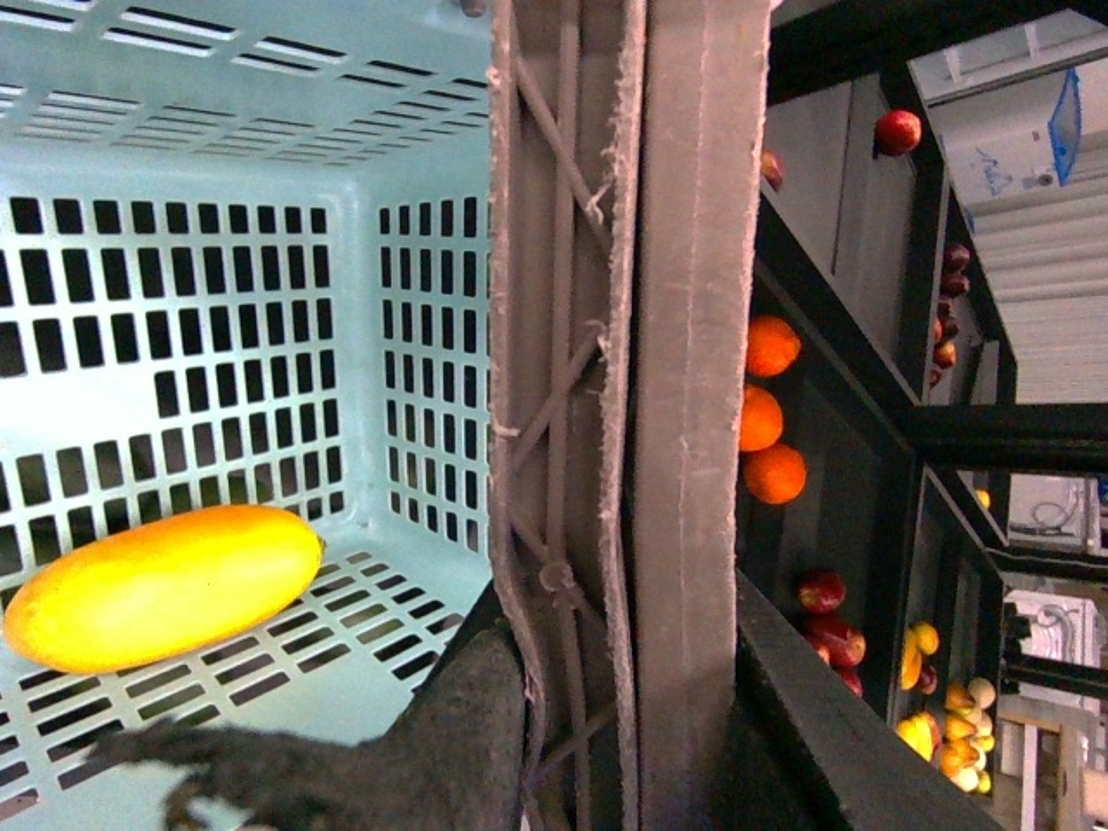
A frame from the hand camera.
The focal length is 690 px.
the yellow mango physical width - 57 millimeters
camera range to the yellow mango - 282 millimeters
